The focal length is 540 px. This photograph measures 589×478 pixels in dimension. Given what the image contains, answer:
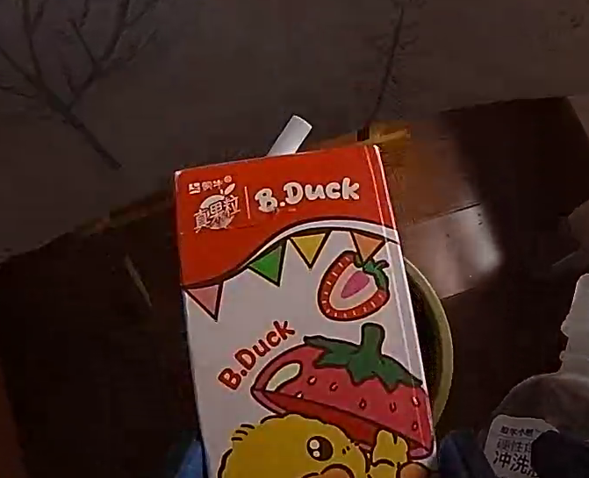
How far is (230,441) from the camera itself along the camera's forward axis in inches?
4.21

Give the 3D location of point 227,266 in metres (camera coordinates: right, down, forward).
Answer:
(-0.015, 0.006, 0.119)

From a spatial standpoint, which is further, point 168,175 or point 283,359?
point 168,175

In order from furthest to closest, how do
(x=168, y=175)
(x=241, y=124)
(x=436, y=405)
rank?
(x=436, y=405), (x=168, y=175), (x=241, y=124)

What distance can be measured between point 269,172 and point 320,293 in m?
0.031

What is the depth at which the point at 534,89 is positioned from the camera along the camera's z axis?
0.250 metres

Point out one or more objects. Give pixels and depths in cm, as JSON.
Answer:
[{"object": "strawberry drink carton", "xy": [320, 415], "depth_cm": 10.8}]

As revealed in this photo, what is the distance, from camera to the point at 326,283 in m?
0.118

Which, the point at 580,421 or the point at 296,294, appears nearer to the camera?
the point at 296,294

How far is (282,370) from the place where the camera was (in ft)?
0.366

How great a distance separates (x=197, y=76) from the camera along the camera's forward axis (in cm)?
16.0

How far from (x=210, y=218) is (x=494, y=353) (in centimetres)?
70.4

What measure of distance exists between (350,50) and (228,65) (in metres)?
0.042

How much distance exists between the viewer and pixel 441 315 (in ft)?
1.604

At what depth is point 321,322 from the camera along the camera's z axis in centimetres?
11.5

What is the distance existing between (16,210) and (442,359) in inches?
15.57

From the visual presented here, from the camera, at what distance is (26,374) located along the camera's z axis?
2.257ft

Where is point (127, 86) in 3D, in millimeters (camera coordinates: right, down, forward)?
(-49, -46, 152)
